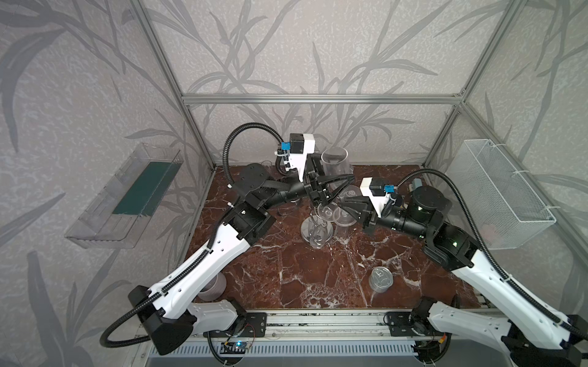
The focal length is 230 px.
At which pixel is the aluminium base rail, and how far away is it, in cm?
(318, 334), 74.2 cm
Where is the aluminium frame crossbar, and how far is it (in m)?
(186, 99), 0.959 m
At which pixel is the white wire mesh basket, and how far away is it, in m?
(511, 212), 0.616 m
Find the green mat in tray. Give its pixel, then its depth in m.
(146, 192), 0.642 m
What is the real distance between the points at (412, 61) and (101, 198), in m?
1.132
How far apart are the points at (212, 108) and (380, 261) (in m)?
0.977
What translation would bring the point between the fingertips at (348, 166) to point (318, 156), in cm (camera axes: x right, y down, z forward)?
-6.3, -2.5, 1.8
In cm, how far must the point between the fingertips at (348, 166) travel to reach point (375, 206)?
10.5
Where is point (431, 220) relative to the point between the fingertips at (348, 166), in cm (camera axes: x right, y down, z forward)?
15.6, 10.8, -3.9
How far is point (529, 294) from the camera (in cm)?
40.6
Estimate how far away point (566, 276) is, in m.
0.601
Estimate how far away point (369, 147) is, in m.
1.209
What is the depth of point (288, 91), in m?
0.961
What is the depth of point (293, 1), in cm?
73.5
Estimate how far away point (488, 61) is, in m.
0.838
